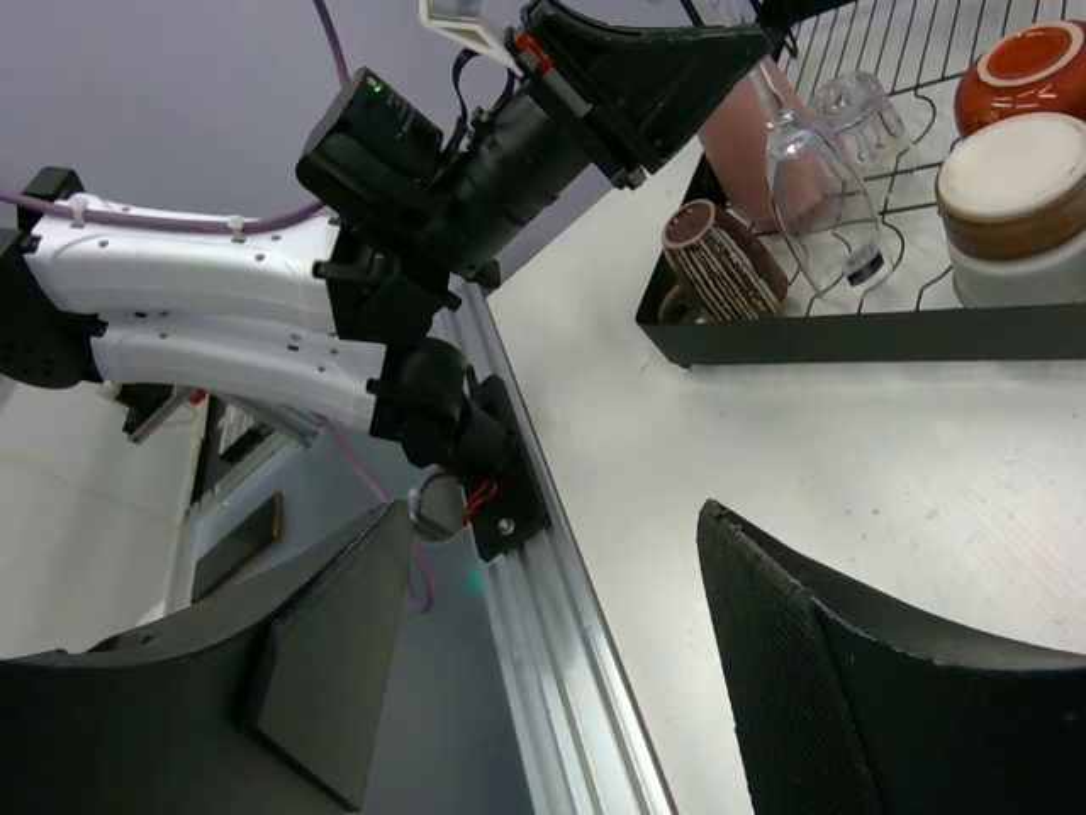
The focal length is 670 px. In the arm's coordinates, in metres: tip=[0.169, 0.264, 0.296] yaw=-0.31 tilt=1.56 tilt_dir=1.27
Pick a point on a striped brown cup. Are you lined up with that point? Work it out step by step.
Striped brown cup: at (730, 279)
Where the gripper would land, going straight down: (893, 742)
Offset right in the picture ≈ -0.003 m
Offset up in the picture ≈ 0.274 m
Picture right, in the arm's axes = (cos(yaw), sin(yaw)) = (cos(-0.31), sin(-0.31)) = (0.952, -0.305)
Picture up, in the arm's axes = (-sin(yaw), cos(yaw)) = (0.305, 0.952)
Move = offset right * picture right + offset up * picture up = -0.003 * (0.952, -0.305) + 0.274 * (0.305, 0.952) = (0.081, 0.262) m
New position = tip + move = (0.169, 0.264) + (0.081, 0.262) = (0.250, 0.526) m
Length of the move = sqrt(0.081^2 + 0.262^2) = 0.274 m
Lined up (within 0.02 m)? 0.274 >= 0.02, so no
